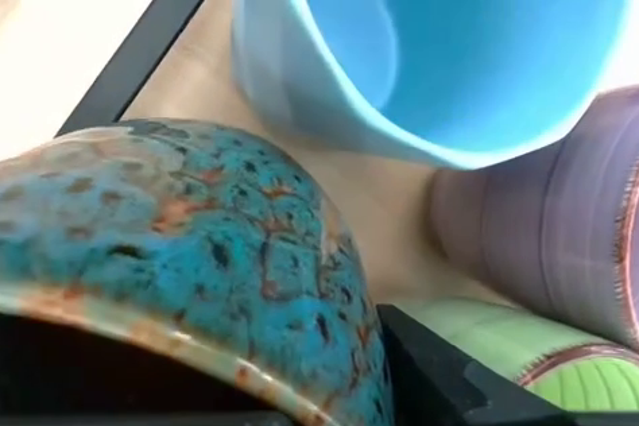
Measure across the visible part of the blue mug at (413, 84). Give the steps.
Real size ≈ 12.2 cm
Opposite edges: (237, 84), (599, 84)
Apparent size = 599 − 237 = 362 px
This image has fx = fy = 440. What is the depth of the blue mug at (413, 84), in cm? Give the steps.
Distance = focal length × real size ÷ apparent size = 440 × 12.2 ÷ 362 = 14.8 cm
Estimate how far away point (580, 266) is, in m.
0.118
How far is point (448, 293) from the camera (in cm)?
22.0
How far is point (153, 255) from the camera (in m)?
0.059
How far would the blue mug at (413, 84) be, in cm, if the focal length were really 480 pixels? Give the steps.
Distance = focal length × real size ÷ apparent size = 480 × 12.2 ÷ 362 = 16.2 cm
